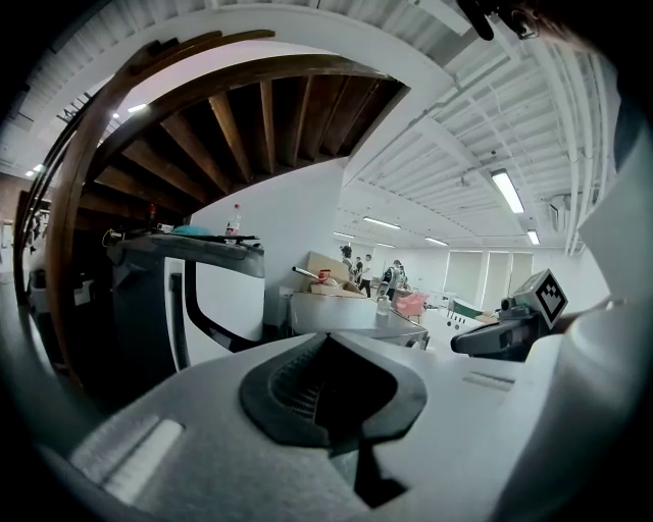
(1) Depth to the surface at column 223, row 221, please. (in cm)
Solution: about 159.2 centimetres
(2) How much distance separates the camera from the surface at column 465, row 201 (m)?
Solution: about 2.387 metres
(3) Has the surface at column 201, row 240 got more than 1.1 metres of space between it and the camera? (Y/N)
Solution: N
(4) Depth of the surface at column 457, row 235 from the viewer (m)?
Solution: about 4.299 metres
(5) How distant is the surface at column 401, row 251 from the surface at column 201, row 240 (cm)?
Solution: about 738.7 centimetres
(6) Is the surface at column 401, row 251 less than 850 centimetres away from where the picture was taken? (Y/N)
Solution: Y
